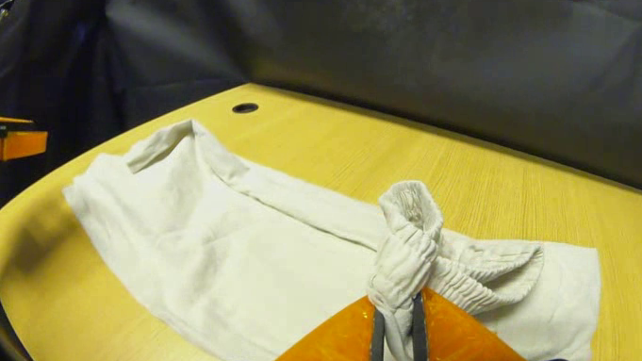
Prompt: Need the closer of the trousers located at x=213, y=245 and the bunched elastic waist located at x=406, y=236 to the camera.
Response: the bunched elastic waist

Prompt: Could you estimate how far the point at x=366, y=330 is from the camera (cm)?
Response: approx. 10.5 cm

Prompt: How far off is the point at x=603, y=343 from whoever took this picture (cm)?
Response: approx. 14.5 cm

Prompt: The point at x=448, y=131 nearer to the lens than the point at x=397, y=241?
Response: no

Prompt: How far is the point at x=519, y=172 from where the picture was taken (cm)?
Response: approx. 39.5 cm

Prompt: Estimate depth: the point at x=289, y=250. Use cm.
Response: approx. 28.2 cm

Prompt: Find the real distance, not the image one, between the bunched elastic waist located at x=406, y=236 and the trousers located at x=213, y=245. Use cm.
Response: approx. 20.4 cm

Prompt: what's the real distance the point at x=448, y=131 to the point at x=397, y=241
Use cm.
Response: approx. 43.3 cm

